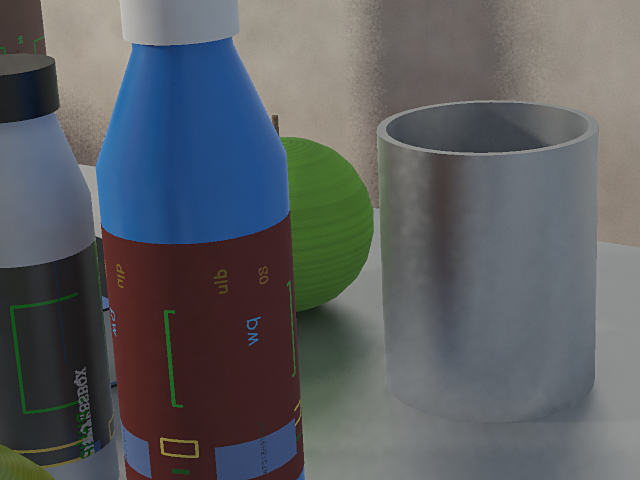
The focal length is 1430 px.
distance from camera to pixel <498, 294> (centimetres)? roughly 44.5 centimeters
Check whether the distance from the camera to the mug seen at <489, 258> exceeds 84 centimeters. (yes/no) no
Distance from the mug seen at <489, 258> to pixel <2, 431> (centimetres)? roughly 15.5 centimeters
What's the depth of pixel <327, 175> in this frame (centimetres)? roughly 53.2 centimeters
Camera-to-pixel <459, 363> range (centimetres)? roughly 45.6 centimeters
